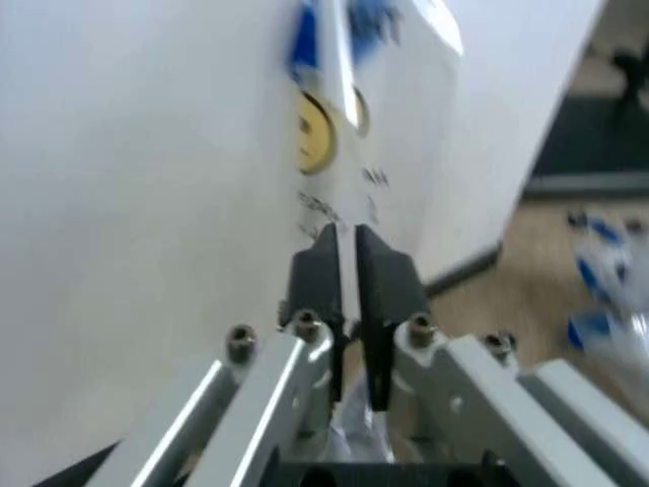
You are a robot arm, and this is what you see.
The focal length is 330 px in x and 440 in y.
The point at x=606, y=159 vs the point at x=249, y=118, which is nearer the lens? Answer: point at x=249, y=118
From this vantage point, how far off is the point at x=125, y=209? (Unit: mm) Just the number. Answer: 341
In this picture, how far from the camera is the point at x=548, y=195? (Unit: mm) Just the number. Answer: 1027
distance from camera to the point at x=248, y=25? (Unit: mm) Just the number. Answer: 308
Give an estimate of the distance between the point at x=256, y=200 and the point at x=248, y=25. (Unit: mm) Just the number. Answer: 153
What's the camera's distance to the point at x=256, y=200? (Unit: mm) Just the number. Answer: 411
